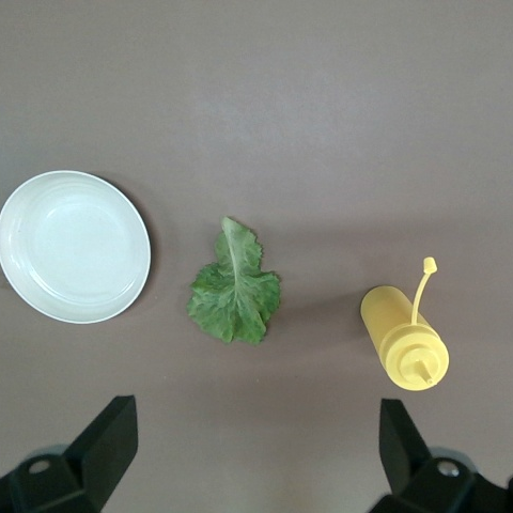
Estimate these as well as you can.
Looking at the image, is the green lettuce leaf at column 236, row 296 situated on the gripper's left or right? left
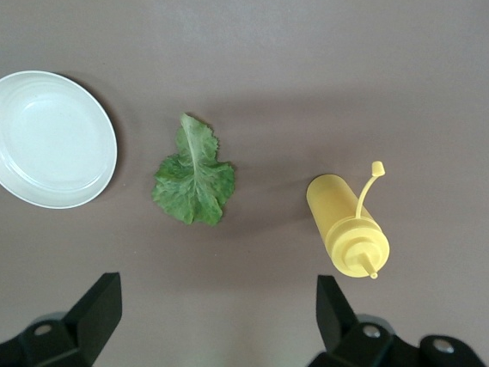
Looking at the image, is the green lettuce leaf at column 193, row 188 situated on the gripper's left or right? left
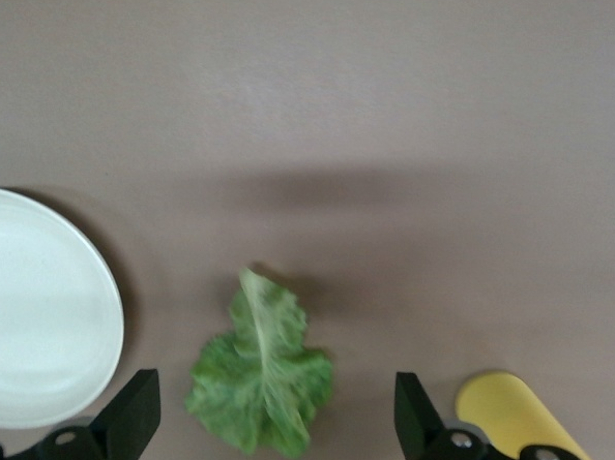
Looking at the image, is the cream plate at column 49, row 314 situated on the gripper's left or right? left
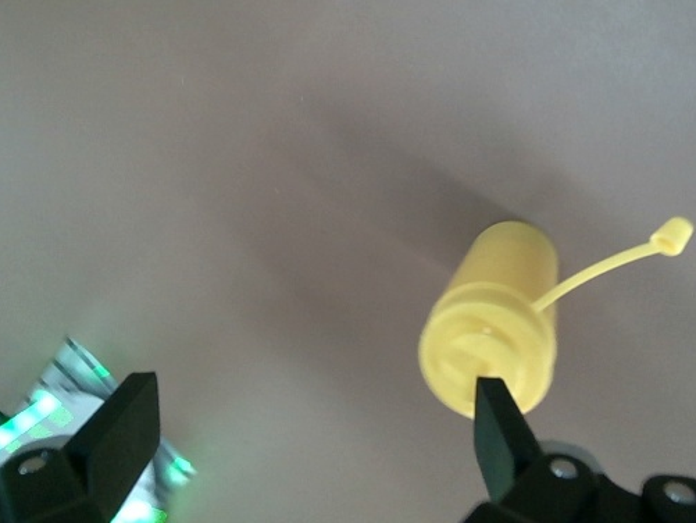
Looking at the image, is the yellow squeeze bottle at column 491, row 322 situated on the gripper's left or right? right
